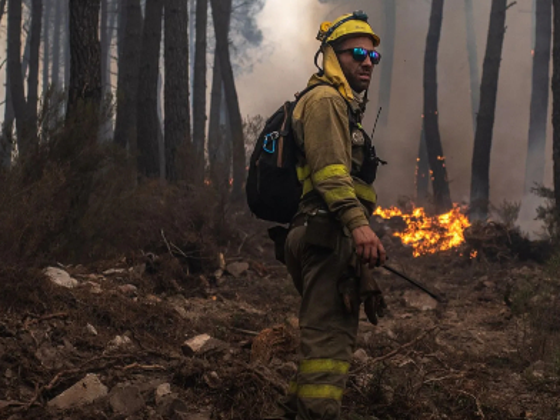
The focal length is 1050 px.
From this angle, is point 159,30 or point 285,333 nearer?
point 285,333

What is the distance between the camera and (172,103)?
536 inches

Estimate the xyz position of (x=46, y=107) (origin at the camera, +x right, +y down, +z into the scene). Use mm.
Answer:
(-2021, -884, 9379)

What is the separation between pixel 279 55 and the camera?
5646 cm

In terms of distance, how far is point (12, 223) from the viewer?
7173mm

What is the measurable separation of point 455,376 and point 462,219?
27.4 feet

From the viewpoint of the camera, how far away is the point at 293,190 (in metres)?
4.95

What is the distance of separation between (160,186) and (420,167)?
1248 centimetres

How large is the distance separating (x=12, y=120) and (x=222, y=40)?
14.6ft

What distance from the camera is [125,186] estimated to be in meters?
10.3

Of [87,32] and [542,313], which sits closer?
[542,313]

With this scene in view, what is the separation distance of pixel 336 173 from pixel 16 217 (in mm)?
3485

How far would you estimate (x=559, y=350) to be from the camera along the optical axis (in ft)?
21.2

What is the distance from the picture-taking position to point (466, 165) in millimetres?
33967

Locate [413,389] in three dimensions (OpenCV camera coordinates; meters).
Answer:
(0.76, 1.01, 5.85)

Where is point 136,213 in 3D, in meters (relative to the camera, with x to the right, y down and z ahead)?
(-1.34, 0.04, 10.03)

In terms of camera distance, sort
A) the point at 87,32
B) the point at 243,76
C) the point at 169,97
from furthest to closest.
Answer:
the point at 243,76 > the point at 169,97 > the point at 87,32

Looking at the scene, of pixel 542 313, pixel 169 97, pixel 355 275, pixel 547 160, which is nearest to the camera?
pixel 355 275

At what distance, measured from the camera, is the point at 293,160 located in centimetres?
487

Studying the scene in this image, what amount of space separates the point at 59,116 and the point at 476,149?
8.11 m

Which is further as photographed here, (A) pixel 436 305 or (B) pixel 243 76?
(B) pixel 243 76

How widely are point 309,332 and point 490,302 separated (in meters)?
5.11

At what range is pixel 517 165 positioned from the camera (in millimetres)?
36927
